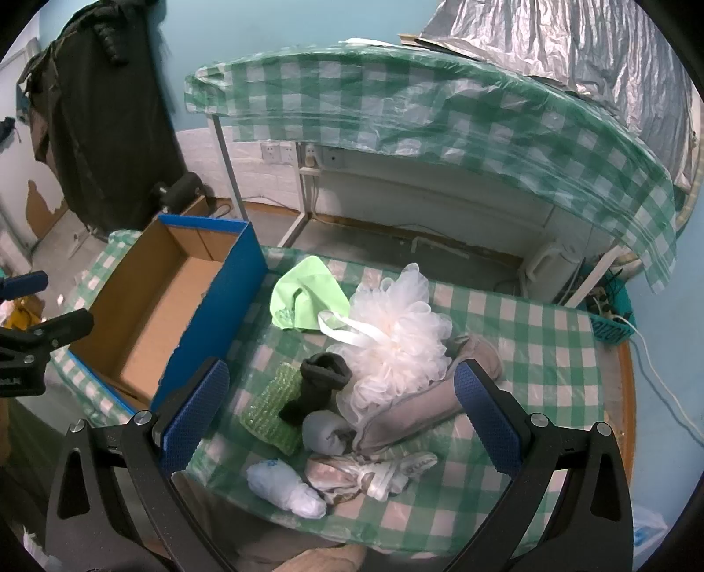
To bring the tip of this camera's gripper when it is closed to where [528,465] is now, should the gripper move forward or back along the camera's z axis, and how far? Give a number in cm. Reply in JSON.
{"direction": "back", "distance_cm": 8.5}

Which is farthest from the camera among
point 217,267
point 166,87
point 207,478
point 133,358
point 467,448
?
point 166,87

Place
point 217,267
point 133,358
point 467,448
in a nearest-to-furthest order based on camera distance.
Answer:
point 467,448 → point 133,358 → point 217,267

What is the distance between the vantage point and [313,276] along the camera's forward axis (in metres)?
0.44

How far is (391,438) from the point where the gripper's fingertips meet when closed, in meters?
0.18

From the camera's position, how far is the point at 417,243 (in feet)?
3.37

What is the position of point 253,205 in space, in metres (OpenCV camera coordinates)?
(-0.413, -0.371, 1.193)

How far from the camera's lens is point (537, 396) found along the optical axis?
31.5cm

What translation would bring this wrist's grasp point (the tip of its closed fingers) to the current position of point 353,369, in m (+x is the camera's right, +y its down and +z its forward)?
(0.013, 0.060, 0.171)

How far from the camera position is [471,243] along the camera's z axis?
956 millimetres

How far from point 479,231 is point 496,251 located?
4.68 inches

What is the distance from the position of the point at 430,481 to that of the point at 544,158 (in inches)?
19.10

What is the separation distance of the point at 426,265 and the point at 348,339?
770 millimetres

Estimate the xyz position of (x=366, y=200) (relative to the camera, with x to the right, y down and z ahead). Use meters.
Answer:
(0.096, -0.316, 0.984)

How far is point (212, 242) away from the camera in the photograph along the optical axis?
445 millimetres

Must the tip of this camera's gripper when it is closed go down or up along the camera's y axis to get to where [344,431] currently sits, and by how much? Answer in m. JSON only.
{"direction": "down", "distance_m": 0.132}

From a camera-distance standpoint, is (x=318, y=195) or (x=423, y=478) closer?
(x=423, y=478)

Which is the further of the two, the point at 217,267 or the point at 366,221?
the point at 366,221

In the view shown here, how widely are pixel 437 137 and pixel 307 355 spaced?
376 millimetres

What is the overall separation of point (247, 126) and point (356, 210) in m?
0.64

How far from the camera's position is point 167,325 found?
0.41 metres

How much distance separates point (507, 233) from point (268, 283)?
2.795 ft

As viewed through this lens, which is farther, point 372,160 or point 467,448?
point 372,160

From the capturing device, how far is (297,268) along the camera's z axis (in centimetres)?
45.0

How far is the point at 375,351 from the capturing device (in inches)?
10.73

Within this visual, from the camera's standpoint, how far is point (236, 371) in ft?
1.16

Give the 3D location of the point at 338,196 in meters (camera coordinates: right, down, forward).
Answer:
(-0.012, -0.341, 1.013)
